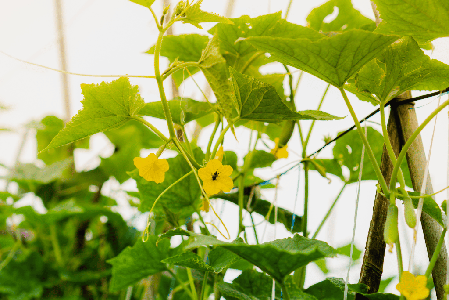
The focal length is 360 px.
What's the range from the camera to the white string at (422,193)?
Answer: Approx. 41.3 centimeters
What's the range from the camera to the plant stem at (366,146)?
Answer: Approx. 42.7 centimeters
What's the range from the camera to the yellow flower at (216,177)?
Answer: Approx. 47.3 centimeters
What's the range from the camera to the large green leaf at (275,253)?
Answer: Approx. 39.3 centimeters
Ignore everything else; how wide is the yellow flower at (216,177)?
Answer: Approx. 4.5 centimeters
Compute the real length of the large green leaf at (275,253).
Answer: Approx. 16.5 centimeters
I'd like the real length of the plant stem at (366,146), please.
Answer: Approx. 13.8 centimeters
How broad is the plant stem at (366,146)?
Answer: Approx. 0.5 centimeters
